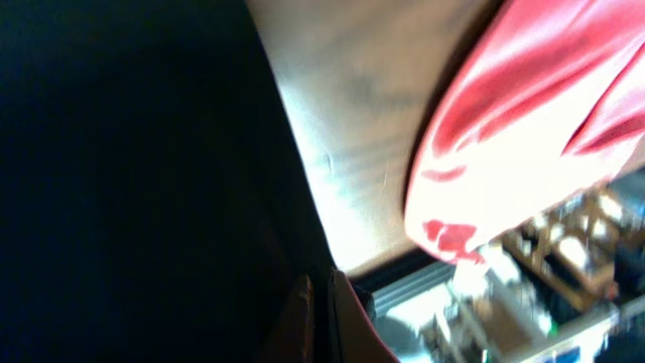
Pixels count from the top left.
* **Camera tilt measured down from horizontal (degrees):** 43°
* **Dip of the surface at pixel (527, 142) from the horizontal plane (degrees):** 2°
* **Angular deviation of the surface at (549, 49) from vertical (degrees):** 66°
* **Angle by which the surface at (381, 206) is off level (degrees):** 0°
